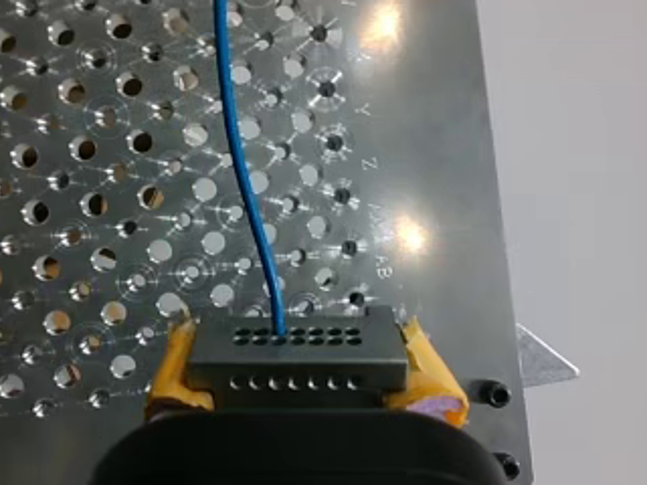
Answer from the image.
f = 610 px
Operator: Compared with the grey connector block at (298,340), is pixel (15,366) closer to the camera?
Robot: no
